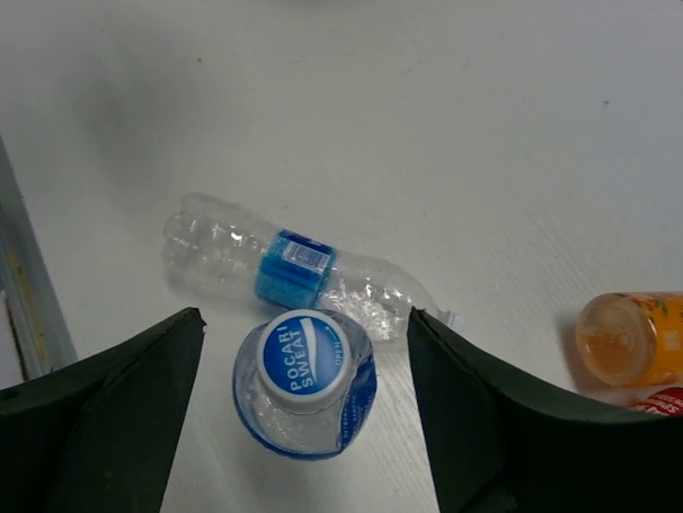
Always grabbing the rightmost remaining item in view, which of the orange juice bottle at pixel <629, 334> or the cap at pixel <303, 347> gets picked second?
the cap

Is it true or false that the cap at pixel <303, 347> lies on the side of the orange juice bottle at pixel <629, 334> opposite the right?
true

